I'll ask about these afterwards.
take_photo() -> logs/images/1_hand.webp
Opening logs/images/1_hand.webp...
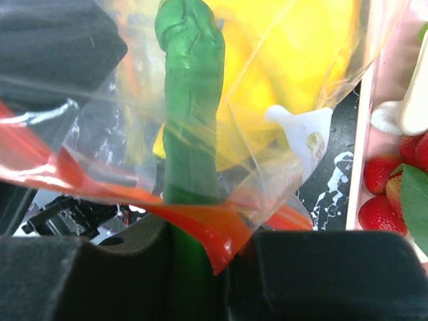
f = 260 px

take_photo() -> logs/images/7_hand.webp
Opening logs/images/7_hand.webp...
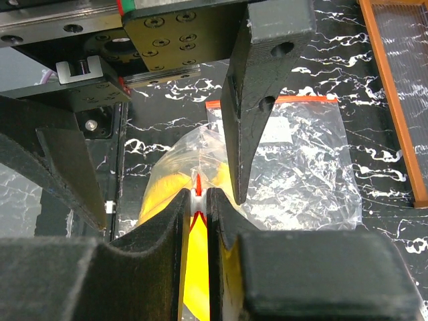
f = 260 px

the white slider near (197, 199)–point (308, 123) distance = 43.4 centimeters
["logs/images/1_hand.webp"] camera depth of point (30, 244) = 3.2 centimeters
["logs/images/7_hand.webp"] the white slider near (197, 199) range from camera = 13.6 centimeters
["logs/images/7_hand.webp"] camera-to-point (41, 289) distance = 2.9 centimeters
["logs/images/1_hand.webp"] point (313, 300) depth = 2.9 centimeters
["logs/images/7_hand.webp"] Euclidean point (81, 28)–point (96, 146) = 41.0 centimeters
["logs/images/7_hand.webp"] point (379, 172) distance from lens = 49.9 centimeters
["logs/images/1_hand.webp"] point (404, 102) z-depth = 18.5 centimeters
